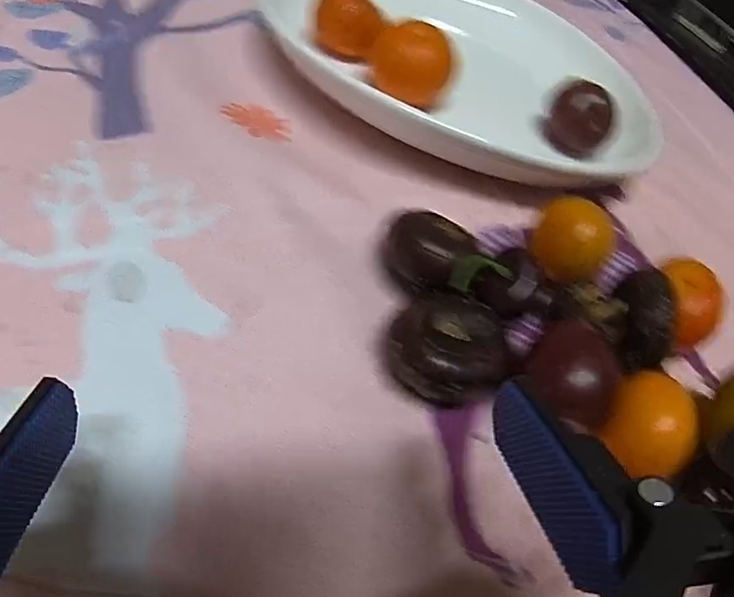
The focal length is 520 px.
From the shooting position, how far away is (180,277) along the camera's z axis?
0.163 m

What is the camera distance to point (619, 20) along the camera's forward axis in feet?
1.478

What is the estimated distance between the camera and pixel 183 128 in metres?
0.201

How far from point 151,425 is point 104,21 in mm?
241

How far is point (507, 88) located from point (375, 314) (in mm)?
196

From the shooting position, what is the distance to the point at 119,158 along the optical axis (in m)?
0.184

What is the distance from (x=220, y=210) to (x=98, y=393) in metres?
0.082

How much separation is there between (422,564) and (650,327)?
0.363 ft

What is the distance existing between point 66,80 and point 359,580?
0.245 metres

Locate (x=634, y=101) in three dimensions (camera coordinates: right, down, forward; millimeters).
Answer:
(183, -123, 292)

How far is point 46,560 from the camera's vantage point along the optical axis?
0.102m

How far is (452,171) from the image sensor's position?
23.0 cm

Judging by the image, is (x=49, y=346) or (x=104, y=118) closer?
(x=49, y=346)

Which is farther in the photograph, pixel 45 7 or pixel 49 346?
pixel 45 7

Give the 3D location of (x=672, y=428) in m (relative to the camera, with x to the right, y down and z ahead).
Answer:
(0.101, 0.044, 0.144)

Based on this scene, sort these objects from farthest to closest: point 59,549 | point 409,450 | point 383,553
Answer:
point 409,450
point 383,553
point 59,549

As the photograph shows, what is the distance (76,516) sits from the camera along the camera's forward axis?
4.42 inches

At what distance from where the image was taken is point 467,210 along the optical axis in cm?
21.8

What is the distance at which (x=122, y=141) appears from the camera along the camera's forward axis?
189 millimetres

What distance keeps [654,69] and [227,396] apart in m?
0.470

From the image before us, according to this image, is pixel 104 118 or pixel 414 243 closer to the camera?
pixel 414 243

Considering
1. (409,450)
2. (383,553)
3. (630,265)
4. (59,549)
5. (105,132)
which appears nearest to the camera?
(59,549)

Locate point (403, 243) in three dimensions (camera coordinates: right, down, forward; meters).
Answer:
(0.012, -0.018, 0.171)
